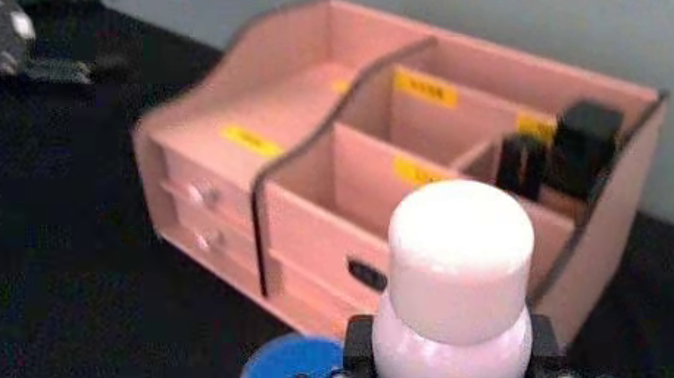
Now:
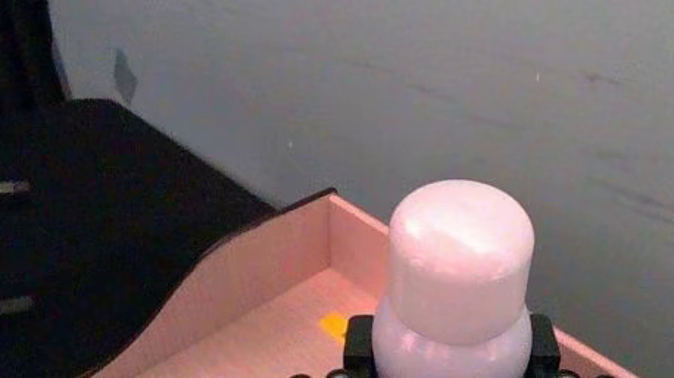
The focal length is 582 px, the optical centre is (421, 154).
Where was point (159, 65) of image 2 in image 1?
out of view
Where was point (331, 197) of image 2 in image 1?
[331, 2]
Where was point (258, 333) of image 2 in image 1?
[287, 92]
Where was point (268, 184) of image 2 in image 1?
hidden
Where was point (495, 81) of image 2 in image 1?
out of view
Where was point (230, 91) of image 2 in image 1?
out of view
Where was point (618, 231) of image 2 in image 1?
[537, 13]
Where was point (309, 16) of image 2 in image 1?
out of view
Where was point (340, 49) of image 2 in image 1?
out of view
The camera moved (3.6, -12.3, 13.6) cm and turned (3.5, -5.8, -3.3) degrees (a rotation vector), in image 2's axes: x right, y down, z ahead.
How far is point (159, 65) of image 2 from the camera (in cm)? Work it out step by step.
Same point in image 1: out of view, so can't triangulate
Estimated depth ≈ 65.5 cm
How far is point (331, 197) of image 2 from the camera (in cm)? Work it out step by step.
Same point in image 1: (331, 2)
Lens distortion: small
With the camera's turn undone = (331, 2) rotated by (-3.5, 5.8, 3.3) degrees = (399, 38)
Parallax in y = 38 - 197 = -159 px
Pixels from centre = 38 - 154 = -116 px
Depth = (focal length × move down - pixels from centre × move ahead) / parallax = (582 × (-12.3) - (-116) × 13.6) / (-159) = (-7158.6 - (-1577.6)) / (-159) = -5581 / (-159) = 35.1 cm
